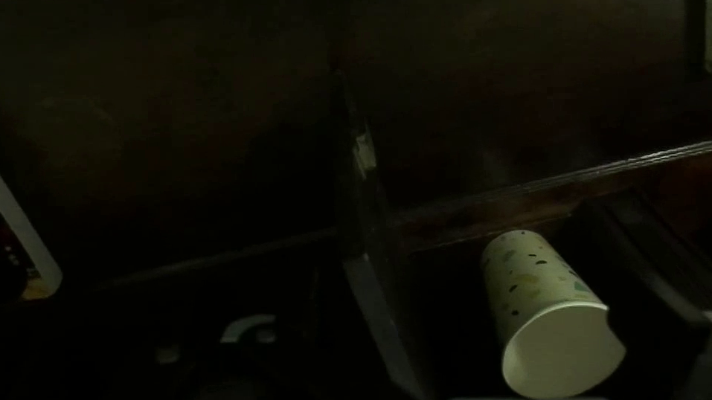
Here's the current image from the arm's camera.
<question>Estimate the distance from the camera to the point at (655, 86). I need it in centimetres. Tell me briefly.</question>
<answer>The camera is 39.4 cm from the point at (655, 86).</answer>
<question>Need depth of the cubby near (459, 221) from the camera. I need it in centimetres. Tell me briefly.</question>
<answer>I'd estimate 44.2 cm.</answer>
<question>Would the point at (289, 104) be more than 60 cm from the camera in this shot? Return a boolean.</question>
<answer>False</answer>
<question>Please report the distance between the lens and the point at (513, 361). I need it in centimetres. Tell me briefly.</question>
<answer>Estimated at 36.3 cm.</answer>
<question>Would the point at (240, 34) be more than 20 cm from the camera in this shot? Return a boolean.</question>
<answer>True</answer>
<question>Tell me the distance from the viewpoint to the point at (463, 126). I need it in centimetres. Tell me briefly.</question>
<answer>Maybe 40.4 cm.</answer>
